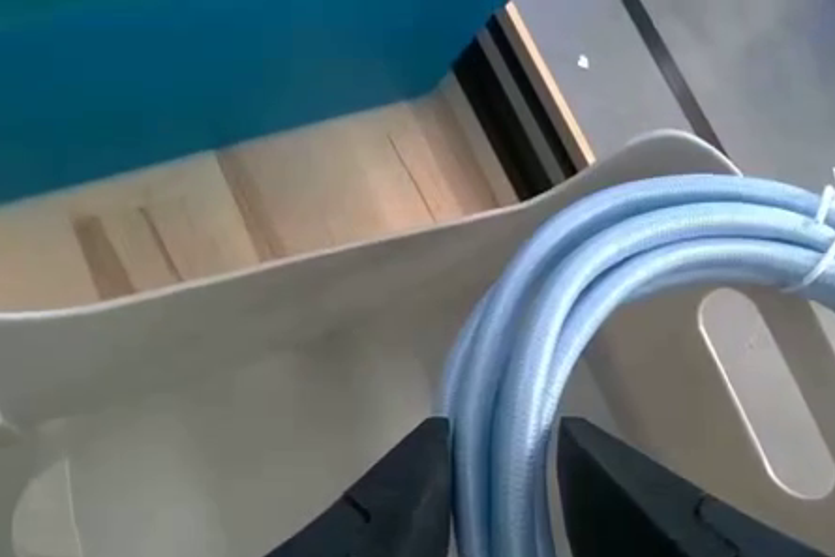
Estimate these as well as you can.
(1) Please tell me how far I should go up or down in the tool frame to center on the blue bin near 19,98.
a) up 5.8 centimetres
b) down 5.8 centimetres
Solution: a
(2) From the wrist camera, does the blue bin near 19,98 show up left or right of the gripper?
a) right
b) left
Solution: b
(3) Distance of the blue bin near 19,98 from the lens?
a) 8.6 centimetres
b) 25.8 centimetres
c) 17.9 centimetres
d) 12.4 centimetres
Solution: d
